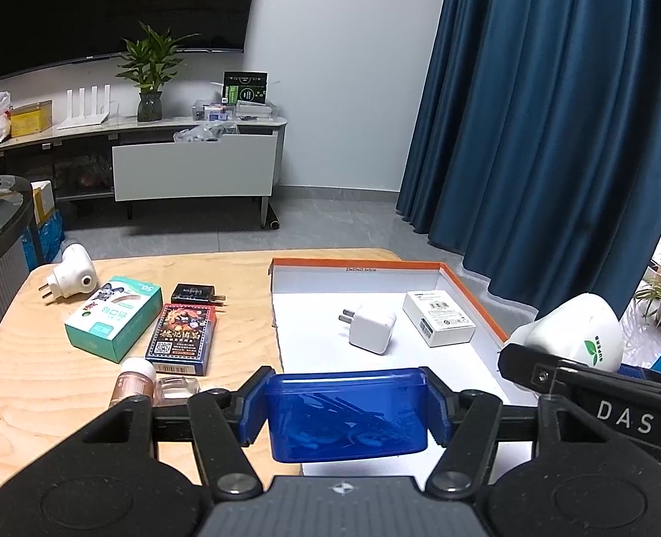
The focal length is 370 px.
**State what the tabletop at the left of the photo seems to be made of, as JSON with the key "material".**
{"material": "wood"}

**Which of the spot at (145,127) and the spot at (640,269) is the camera farther from?**
The spot at (145,127)

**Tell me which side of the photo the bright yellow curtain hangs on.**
The curtain hangs on the right side, but it is dark blue rather than bright yellow.

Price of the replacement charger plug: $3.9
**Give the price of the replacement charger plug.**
The replacement charger plug costs $3.9.

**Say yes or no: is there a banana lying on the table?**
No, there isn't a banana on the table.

**Can you tell how far the little box located at (347,414) is from the camera? In mm, please.**
120 mm

**Tell me how far into the scene the spot at (390,26) sits, measured from the camera. In mm, please.**
1472 mm

